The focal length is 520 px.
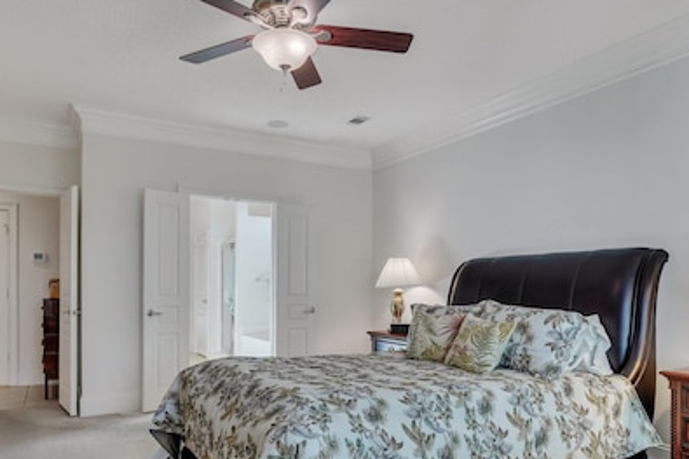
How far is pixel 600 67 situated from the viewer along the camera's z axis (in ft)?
11.7

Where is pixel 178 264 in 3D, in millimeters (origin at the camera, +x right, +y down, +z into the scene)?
(-1526, 334, 4731)

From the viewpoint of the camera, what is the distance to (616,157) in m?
3.46

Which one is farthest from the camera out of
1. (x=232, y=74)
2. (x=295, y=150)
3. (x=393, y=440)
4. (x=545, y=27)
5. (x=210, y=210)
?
(x=210, y=210)

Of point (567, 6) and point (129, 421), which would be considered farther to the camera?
point (129, 421)

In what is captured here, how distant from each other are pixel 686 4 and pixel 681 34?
0.22 metres

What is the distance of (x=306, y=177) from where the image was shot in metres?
5.59

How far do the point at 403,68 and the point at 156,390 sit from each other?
3387 millimetres

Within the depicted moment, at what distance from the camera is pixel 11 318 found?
580cm

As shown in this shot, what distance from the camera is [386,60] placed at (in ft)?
11.8

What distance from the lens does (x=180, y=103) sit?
4.39 m

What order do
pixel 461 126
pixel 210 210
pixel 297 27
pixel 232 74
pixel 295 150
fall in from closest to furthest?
pixel 297 27 → pixel 232 74 → pixel 461 126 → pixel 295 150 → pixel 210 210

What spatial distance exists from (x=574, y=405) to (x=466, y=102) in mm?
2661

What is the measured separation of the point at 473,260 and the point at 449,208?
70cm

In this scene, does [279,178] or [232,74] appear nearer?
[232,74]

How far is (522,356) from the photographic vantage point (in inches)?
110

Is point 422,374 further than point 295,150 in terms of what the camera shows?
No

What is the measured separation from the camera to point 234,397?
2.34 meters

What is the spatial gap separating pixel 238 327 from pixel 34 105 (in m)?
4.02

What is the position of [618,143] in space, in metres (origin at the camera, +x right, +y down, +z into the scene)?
(1.78, -0.54, 3.46)

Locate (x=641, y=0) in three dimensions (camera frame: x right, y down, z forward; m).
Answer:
(1.57, -1.19, 2.90)

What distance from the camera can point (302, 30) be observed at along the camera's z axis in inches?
100

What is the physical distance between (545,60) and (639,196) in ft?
3.58
